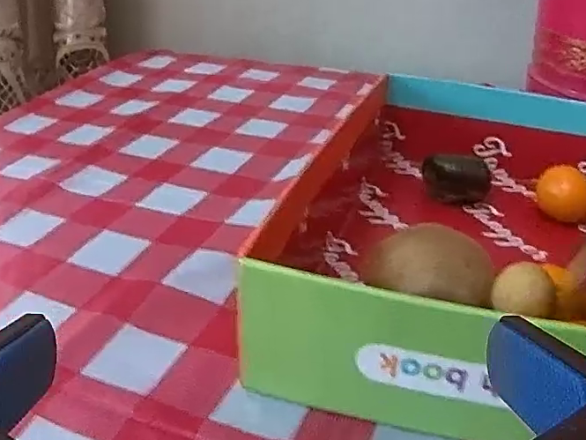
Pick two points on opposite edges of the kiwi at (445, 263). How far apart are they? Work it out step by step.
Actual span ≈ 4.8 cm
Endpoints: (371, 250), (492, 272)
Apparent span = √((492 − 371)² + (272 − 250)²) = 123 px
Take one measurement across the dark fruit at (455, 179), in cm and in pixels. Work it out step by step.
Actual span ≈ 3.9 cm
Endpoints: (423, 179), (493, 179)
Apparent span = 493 − 423 = 70 px
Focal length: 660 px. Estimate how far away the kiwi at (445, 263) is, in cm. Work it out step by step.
Distance from the camera = focal length × actual span / apparent span = 660 × 4.8 / 123 = 25.8 cm
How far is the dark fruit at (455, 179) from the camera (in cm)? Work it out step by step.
Distance from the camera = focal length × actual span / apparent span = 660 × 3.9 / 70 = 36.8 cm
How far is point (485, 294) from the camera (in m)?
0.230
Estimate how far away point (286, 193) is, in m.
0.248
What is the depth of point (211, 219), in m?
0.344
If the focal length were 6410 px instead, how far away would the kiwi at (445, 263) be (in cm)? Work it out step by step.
Distance from the camera = focal length × actual span / apparent span = 6410 × 4.8 / 123 = 250.1 cm
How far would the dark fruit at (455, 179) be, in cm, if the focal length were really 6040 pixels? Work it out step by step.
Distance from the camera = focal length × actual span / apparent span = 6040 × 3.9 / 70 = 336.5 cm
